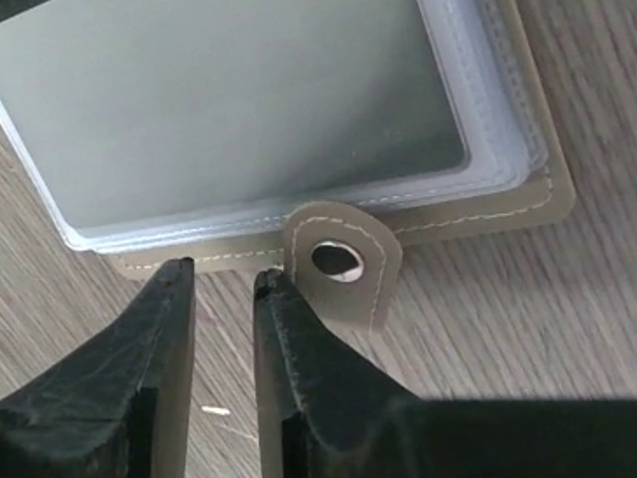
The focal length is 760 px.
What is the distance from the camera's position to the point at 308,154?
0.412ft

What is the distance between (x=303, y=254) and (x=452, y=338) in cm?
4.4

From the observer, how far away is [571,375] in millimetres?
159

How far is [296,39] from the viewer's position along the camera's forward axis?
114 millimetres

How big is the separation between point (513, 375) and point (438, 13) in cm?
8.7

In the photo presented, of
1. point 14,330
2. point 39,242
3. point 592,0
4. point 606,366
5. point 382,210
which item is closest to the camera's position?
point 592,0

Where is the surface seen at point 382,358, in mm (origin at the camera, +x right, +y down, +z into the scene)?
(14, 26, 173)

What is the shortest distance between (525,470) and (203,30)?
97 mm

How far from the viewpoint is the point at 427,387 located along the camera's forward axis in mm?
174

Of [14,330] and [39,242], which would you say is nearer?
[39,242]

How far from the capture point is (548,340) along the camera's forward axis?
155 millimetres

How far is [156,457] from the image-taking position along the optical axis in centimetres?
8.9

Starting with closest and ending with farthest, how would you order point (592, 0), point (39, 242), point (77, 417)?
point (77, 417)
point (592, 0)
point (39, 242)

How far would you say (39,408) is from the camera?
0.077 meters

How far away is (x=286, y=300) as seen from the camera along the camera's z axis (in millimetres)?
120

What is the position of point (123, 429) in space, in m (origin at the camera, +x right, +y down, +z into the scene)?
(-0.018, 0.018, 0.070)

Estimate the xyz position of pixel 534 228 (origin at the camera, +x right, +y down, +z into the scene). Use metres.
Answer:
(0.038, -0.002, 0.140)

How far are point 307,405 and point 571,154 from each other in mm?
72

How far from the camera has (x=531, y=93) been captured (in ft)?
0.403

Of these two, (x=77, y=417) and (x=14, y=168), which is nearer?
(x=77, y=417)

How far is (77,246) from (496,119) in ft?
0.301

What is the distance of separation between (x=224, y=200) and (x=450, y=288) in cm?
4.9

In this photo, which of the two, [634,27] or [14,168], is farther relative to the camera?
[14,168]
